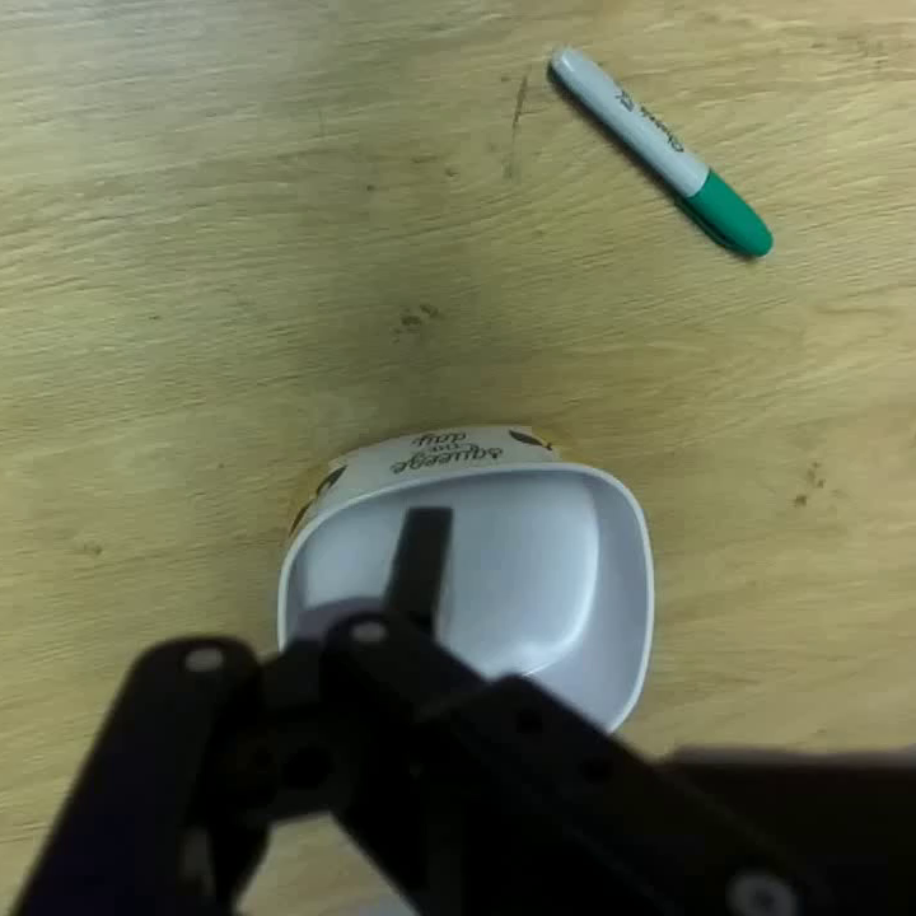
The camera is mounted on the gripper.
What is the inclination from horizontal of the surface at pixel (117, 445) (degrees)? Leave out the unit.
0
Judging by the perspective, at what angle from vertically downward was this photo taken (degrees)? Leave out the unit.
26
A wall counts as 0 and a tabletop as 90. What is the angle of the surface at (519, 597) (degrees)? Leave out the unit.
88
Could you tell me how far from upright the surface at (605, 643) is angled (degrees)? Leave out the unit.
14
